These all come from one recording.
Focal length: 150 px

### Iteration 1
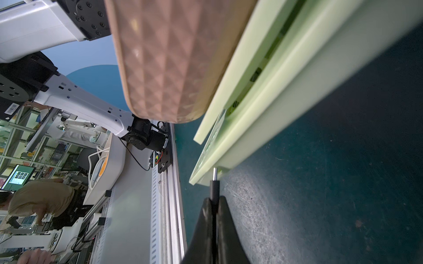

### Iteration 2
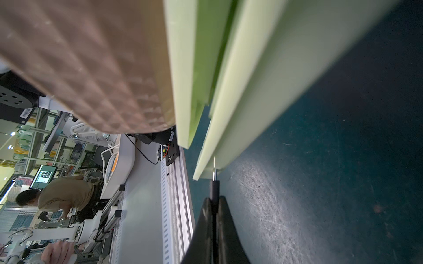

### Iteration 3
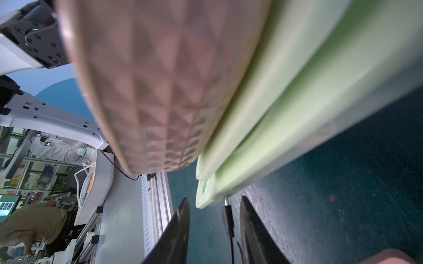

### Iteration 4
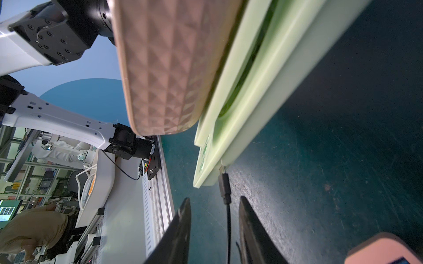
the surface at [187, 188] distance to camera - 0.358 m.
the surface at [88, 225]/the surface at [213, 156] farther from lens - The surface at [88, 225].
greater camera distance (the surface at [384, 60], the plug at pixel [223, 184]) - The surface at [384, 60].
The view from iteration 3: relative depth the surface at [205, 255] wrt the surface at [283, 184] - 0.052 m.
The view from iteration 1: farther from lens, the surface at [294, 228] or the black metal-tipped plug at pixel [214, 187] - The surface at [294, 228].
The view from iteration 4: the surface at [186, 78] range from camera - 0.064 m.
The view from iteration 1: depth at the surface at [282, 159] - 0.250 m.
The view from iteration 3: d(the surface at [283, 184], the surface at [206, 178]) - 0.164 m.
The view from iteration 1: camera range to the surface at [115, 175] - 0.714 m.
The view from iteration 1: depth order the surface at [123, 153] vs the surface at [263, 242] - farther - The surface at [123, 153].
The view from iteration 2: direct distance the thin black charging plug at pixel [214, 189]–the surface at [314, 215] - 0.172 m.
